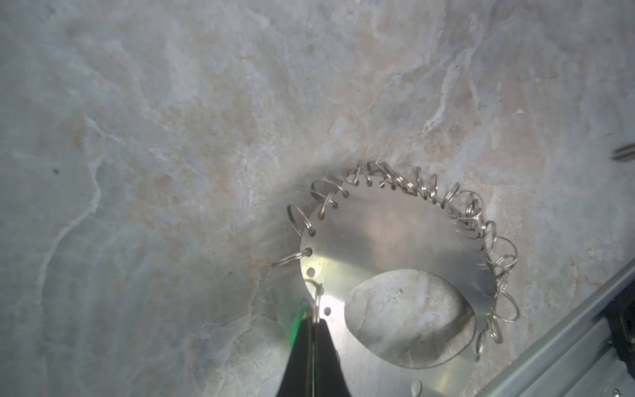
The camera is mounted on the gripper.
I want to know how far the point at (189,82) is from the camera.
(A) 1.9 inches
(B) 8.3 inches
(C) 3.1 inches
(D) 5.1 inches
D
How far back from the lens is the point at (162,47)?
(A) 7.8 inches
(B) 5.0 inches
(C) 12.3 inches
B
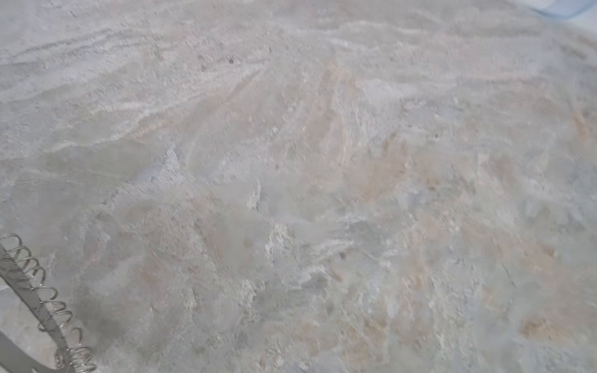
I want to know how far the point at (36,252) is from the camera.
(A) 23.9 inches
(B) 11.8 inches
B
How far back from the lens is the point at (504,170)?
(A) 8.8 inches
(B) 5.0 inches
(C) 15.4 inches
C
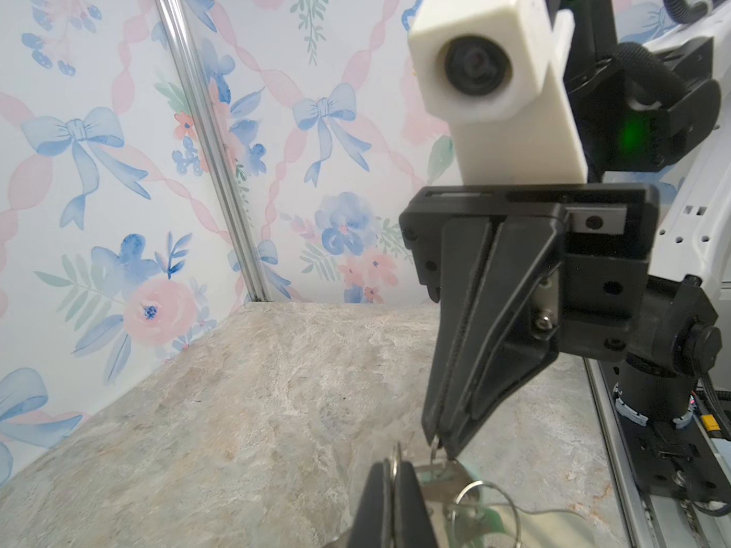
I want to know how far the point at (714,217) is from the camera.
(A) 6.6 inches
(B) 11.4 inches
B
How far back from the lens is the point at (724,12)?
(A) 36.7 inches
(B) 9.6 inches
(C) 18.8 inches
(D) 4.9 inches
B
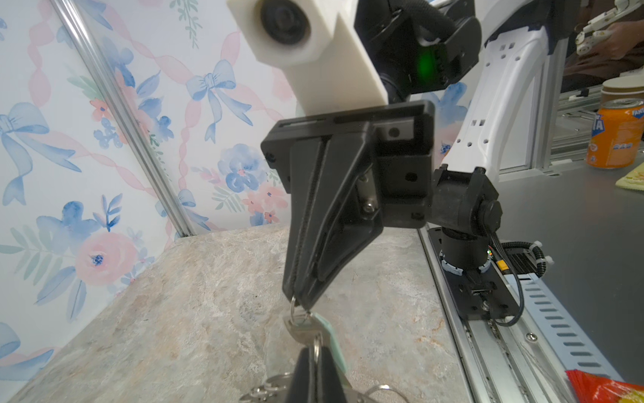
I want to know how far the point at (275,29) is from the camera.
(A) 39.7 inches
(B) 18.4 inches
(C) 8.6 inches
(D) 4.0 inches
D
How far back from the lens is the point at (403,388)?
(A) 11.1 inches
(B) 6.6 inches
A
